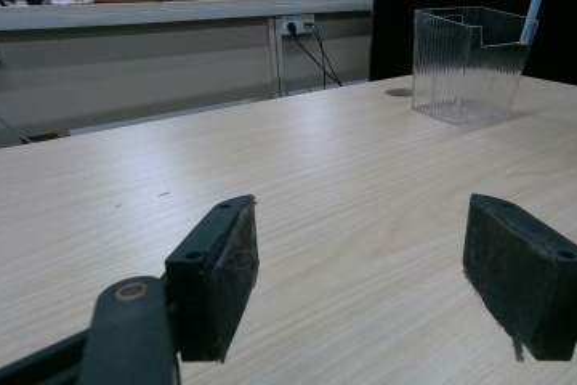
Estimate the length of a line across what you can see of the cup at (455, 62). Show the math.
Actual span ~ 12.4 cm
Endpoints: (414, 62), (524, 62)
Span in pixels = 524 - 414 = 110 px
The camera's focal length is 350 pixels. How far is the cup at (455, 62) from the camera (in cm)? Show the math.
Depth = focal length * actual span / span in pixels = 350 * 12.4 / 110 = 39.5 cm
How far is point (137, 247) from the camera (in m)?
0.219
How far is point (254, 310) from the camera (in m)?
0.176
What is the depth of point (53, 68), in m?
1.169
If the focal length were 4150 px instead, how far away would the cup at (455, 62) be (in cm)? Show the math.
Depth = focal length * actual span / span in pixels = 4150 * 12.4 / 110 = 467.8 cm
